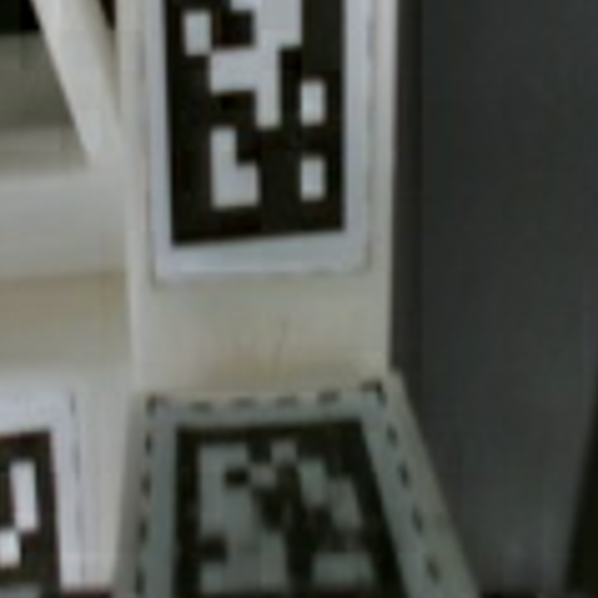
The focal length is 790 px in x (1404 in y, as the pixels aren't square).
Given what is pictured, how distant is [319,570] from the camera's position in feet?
0.22

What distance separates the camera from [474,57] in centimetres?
19.3

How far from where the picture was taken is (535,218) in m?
0.20

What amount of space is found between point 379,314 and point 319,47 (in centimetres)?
2.0

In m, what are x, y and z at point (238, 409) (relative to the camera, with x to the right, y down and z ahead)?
(-0.007, 0.007, 0.089)

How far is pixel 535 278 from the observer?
208 millimetres

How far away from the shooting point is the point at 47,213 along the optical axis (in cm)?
9.6

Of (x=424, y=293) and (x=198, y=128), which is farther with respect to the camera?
(x=424, y=293)

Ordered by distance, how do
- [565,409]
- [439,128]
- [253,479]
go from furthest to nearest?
[565,409]
[439,128]
[253,479]

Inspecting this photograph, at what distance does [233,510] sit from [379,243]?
0.03 meters

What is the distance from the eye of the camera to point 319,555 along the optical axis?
2.72 inches

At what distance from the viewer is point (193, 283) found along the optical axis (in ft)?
0.30

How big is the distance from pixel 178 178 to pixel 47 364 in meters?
0.02

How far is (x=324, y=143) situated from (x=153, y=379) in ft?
0.08

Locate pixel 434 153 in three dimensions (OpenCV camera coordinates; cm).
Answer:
(3.3, -2.0, 19.7)

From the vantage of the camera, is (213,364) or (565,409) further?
(565,409)

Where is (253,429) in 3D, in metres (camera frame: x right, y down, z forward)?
(-0.005, 0.008, 0.081)

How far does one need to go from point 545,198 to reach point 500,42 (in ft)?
0.09

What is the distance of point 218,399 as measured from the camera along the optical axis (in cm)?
9.3

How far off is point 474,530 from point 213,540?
0.540 feet

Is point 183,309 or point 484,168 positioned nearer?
point 183,309

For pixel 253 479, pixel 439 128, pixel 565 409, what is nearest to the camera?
pixel 253 479

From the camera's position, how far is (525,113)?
197 mm
